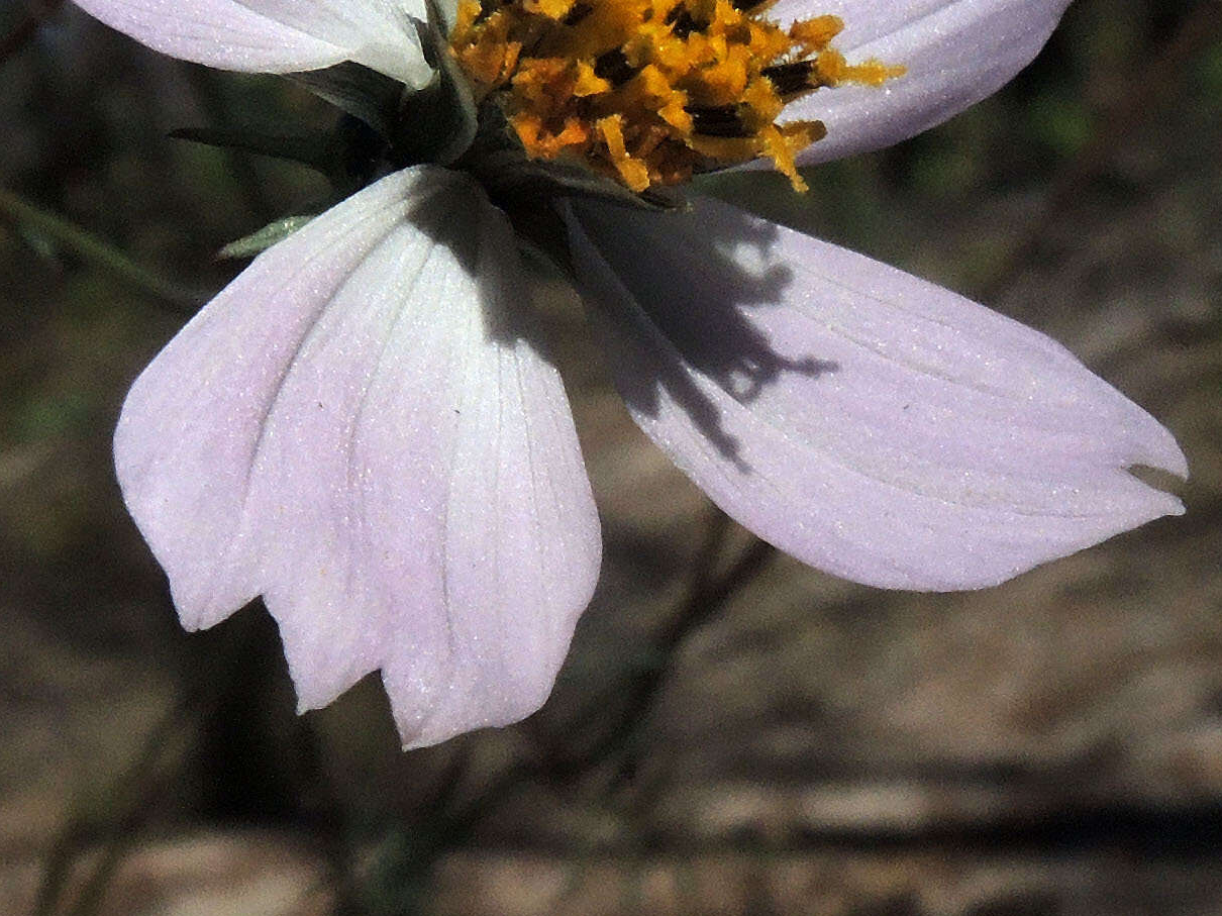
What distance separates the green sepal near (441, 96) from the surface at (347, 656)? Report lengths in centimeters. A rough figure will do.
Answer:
Best guess: 2 cm.
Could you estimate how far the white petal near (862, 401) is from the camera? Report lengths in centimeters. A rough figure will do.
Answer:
8 cm, roughly.
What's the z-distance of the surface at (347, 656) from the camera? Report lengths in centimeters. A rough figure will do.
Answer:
Depth: 7 cm.
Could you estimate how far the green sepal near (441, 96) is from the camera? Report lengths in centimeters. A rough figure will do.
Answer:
Close to 8 cm.
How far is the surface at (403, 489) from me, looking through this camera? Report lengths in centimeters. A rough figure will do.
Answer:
About 7 cm.
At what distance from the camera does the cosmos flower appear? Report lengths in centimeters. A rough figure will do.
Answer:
Approximately 8 cm.
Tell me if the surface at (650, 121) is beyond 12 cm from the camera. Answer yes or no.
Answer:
No.
